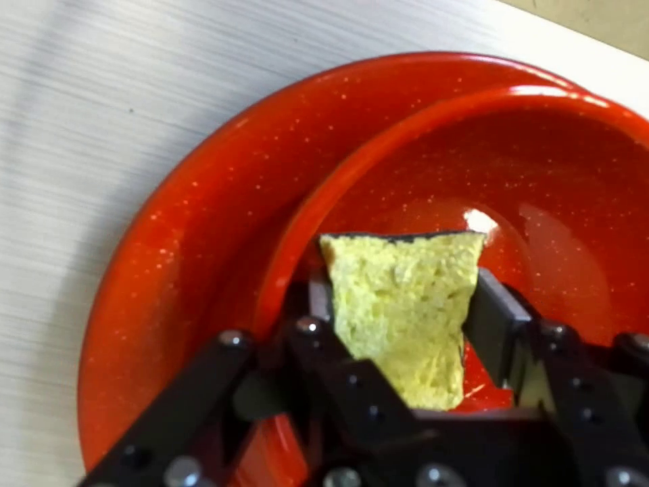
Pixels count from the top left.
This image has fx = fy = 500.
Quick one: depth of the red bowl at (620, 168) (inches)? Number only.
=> 6.9
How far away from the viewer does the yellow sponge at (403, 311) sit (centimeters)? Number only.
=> 15.5
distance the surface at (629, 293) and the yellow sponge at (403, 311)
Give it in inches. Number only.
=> 4.4
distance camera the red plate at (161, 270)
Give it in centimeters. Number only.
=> 17.3
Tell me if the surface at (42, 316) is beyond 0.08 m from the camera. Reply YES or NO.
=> YES
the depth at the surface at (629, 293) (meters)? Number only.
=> 0.206
